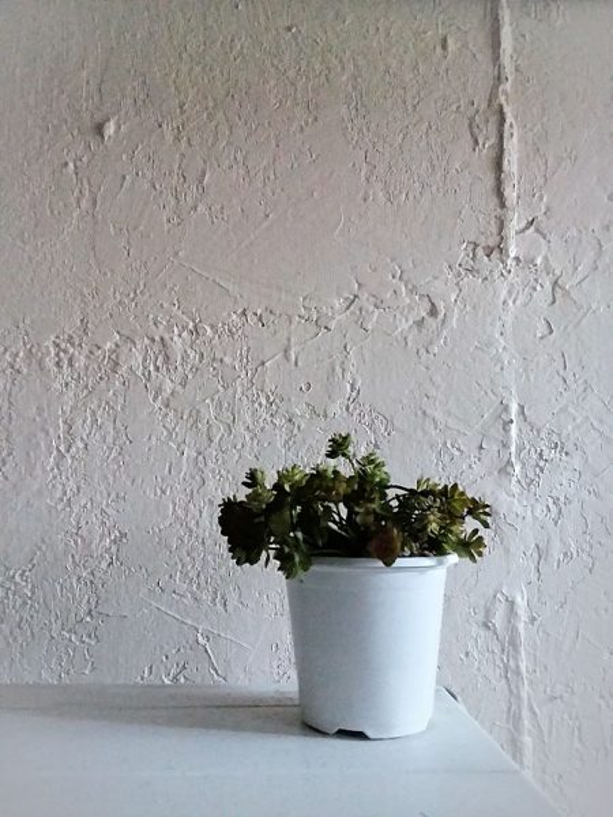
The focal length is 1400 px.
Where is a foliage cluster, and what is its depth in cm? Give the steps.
Position in the image: (348, 514)
Opposite edges: (219, 514), (489, 516)
Size in pixels = √((489 − 219)² + (516 − 514)²) = 270 px
Actual size ≈ 18.5 cm
Depth = focal length × actual size ÷ size in pixels = 1400 × 18.5 ÷ 270 = 95.9 cm
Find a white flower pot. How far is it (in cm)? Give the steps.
Position in the image: (368, 643)
Opposite edges: (358, 730), (376, 560)
Size in pixels = √((376 − 358)² + (730 − 560)²) = 171 px
Actual size ≈ 11.6 cm
Depth = focal length × actual size ÷ size in pixels = 1400 × 11.6 ÷ 171 = 95.0 cm
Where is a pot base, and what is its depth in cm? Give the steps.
Position in the image: (365, 730)
Opposite edges: (303, 722), (424, 730)
Size in pixels = √((424 − 303)² + (730 − 722)²) = 121 px
Actual size ≈ 8.3 cm
Depth = focal length × actual size ÷ size in pixels = 1400 × 8.3 ÷ 121 = 96.0 cm
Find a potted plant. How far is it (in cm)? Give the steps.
Position in the image: (358, 582)
Opposite edges: (331, 437), (397, 734)
Size in pixels = √((397 − 331)² + (734 − 437)²) = 304 px
Actual size ≈ 20.8 cm
Depth = focal length × actual size ÷ size in pixels = 1400 × 20.8 ÷ 304 = 95.8 cm
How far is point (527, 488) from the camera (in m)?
1.170
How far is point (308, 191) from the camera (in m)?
1.186
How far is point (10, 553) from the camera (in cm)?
113.6
